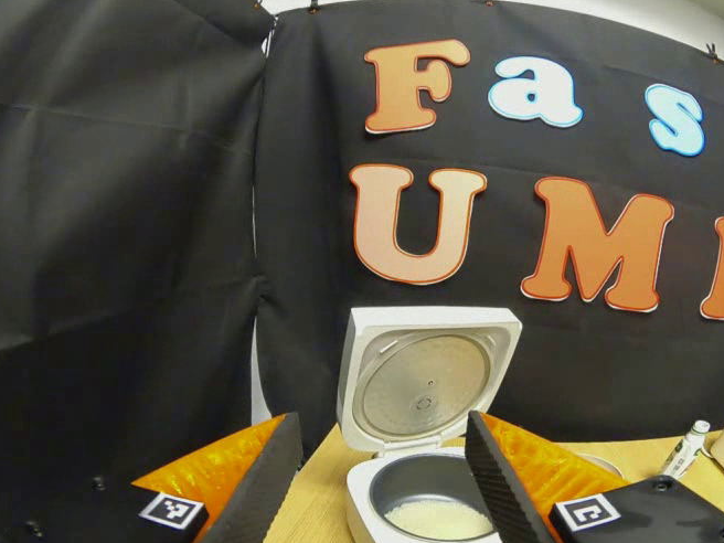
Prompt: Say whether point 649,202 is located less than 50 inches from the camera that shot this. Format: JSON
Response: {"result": true}

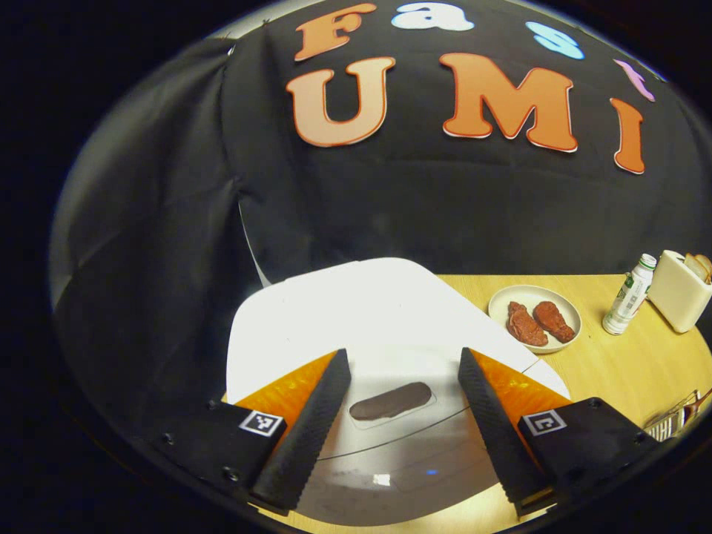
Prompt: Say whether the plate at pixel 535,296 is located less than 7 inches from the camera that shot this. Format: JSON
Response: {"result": false}

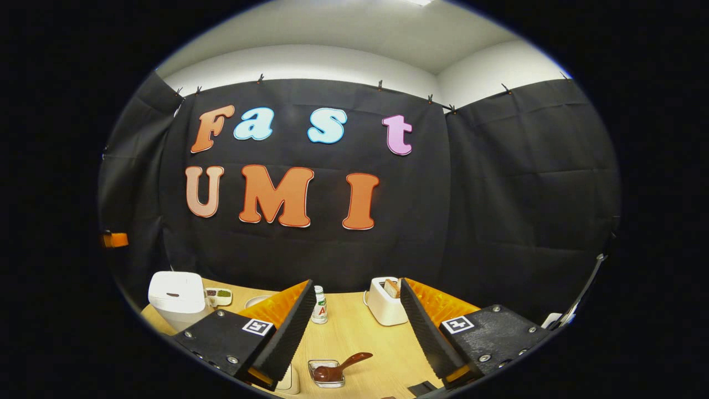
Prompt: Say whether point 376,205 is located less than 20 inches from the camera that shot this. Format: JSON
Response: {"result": false}

